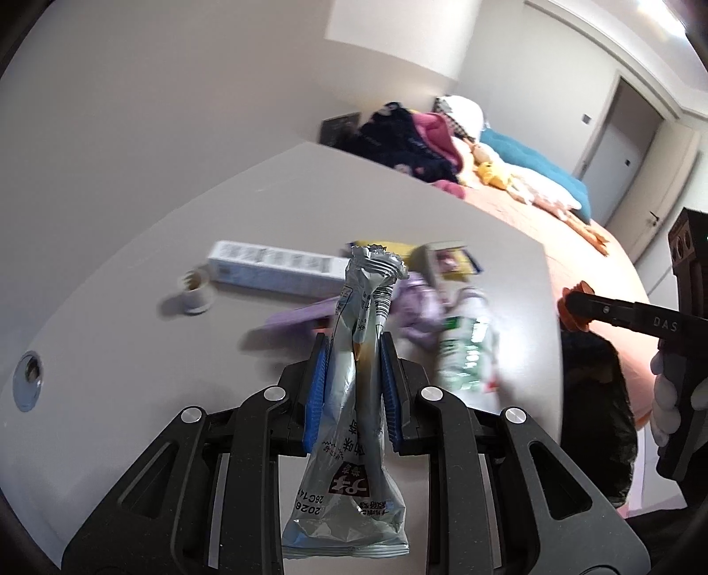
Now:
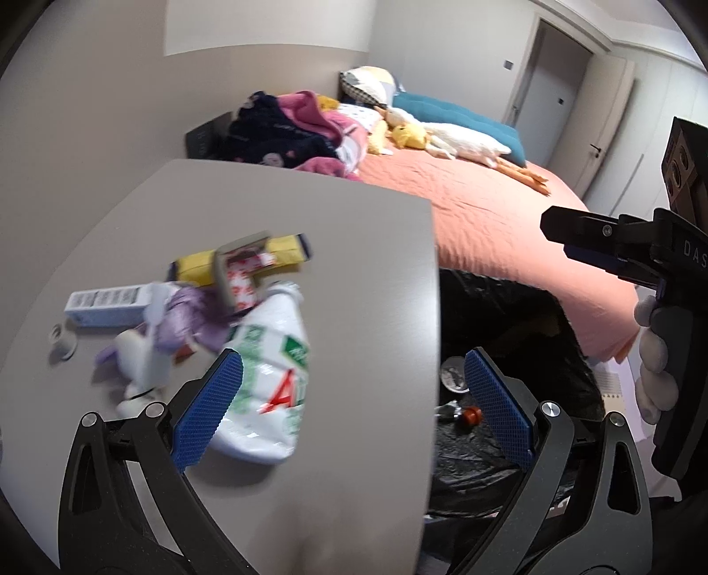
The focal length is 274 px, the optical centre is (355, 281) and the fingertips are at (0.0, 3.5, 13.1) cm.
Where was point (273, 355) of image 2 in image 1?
[489, 347]
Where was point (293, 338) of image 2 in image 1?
[495, 336]
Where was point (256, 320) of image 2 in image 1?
[474, 315]
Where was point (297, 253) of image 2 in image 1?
[467, 266]
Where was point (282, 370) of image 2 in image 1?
[490, 361]
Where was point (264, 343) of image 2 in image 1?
[485, 335]
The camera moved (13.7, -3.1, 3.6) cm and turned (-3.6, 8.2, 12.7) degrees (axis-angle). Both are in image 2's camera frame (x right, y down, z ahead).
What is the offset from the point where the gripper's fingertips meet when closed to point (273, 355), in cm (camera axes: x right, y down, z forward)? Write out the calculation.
Match in image 1: (489, 347)
Lens distortion: too large to triangulate
Depth by eye ≈ 17.0 cm
Right of the camera ≈ -5.4 cm
Down from the camera ≈ 4.9 cm
Offset = (right, down, depth) - fingertips = (-5.4, 4.9, 17.0) - (0.0, 3.5, 13.1) = (-5.4, 1.4, 3.9) cm
Would the fingertips close on that exact spot? no
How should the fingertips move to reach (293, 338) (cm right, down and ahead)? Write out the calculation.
Match in image 1: (495, 336)
Lens distortion: too large to triangulate
Depth by eye ≈ 18.6 cm
Right of the camera ≈ -4.4 cm
Down from the camera ≈ 4.0 cm
Offset = (right, down, depth) - fingertips = (-4.4, 4.0, 18.6) - (0.0, 3.5, 13.1) = (-4.4, 0.5, 5.5) cm
Would the fingertips close on that exact spot? no
